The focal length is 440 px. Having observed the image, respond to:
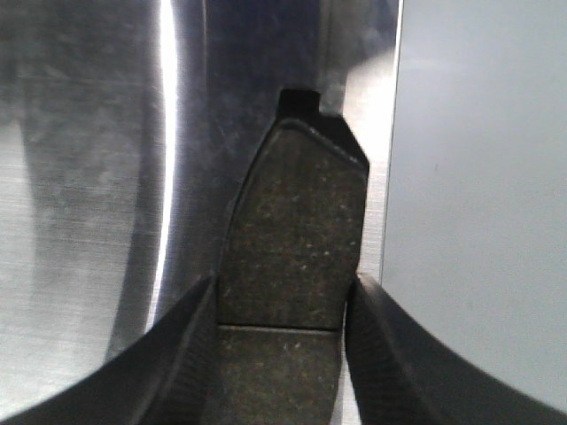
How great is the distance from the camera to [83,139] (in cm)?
26.6

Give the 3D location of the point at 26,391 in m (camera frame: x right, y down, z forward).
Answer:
(-0.150, 0.114, 0.259)

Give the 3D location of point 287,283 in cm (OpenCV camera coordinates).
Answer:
(0.1, 2.2, 11.3)

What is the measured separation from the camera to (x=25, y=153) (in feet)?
0.88

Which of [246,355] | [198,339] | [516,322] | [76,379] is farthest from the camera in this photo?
[516,322]

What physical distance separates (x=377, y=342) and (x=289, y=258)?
3.1 cm

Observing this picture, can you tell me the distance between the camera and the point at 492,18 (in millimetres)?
943

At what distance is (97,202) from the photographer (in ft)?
0.86

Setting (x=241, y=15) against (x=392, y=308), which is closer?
(x=392, y=308)

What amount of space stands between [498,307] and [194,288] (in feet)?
3.16

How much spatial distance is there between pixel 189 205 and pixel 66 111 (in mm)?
95

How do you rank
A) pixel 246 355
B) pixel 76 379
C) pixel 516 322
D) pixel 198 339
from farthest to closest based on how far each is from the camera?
pixel 516 322, pixel 76 379, pixel 246 355, pixel 198 339

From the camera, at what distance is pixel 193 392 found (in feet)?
0.29

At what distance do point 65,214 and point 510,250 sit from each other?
0.91 meters

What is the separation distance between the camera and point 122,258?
26.1cm

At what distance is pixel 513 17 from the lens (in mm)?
940

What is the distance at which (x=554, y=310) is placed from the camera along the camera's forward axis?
91.3 cm

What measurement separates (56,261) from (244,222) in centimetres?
19.8

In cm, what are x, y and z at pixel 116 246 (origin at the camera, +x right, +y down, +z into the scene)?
(-9.8, 2.8, 26.1)

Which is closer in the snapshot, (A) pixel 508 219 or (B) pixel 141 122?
(B) pixel 141 122

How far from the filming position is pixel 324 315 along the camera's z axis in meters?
0.12

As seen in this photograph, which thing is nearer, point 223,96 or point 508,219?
point 223,96
